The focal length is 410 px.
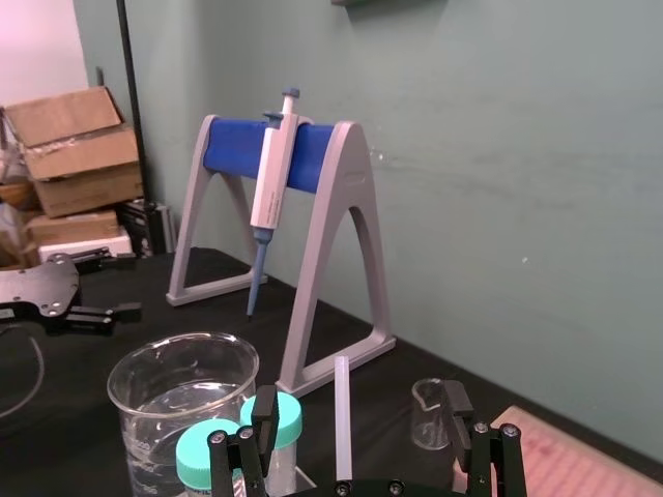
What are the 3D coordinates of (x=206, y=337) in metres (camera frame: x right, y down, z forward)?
(-0.097, 0.061, 0.305)

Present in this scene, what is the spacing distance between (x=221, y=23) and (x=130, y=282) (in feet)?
2.794

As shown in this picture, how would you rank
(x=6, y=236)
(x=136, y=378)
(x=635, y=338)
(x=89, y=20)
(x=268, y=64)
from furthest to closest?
(x=6, y=236) > (x=89, y=20) > (x=268, y=64) > (x=635, y=338) > (x=136, y=378)

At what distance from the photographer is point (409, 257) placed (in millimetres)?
837

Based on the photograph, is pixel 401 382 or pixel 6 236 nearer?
pixel 401 382

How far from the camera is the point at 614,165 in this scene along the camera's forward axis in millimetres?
543

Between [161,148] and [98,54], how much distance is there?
79.4cm

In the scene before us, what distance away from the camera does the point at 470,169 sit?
0.696 metres

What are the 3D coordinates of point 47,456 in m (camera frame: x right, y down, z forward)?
(-0.246, 0.171, 0.344)

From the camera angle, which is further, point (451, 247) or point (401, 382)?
point (451, 247)

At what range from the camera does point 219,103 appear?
1.259 m

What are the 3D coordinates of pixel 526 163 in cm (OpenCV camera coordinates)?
(29.5, -14.2, 62.6)

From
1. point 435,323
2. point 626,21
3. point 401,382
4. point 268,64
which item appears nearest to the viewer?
point 401,382

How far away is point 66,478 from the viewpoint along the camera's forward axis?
0.324m

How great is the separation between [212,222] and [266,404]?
4.720 feet

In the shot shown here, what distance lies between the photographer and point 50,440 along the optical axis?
0.360 meters

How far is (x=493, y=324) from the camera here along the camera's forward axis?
730 millimetres

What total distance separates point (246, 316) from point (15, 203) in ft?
6.144

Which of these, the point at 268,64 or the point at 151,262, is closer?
the point at 151,262

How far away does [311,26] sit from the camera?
898 mm

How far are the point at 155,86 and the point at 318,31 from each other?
97.5 cm

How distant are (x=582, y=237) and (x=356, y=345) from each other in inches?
14.71

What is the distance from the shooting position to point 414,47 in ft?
2.369
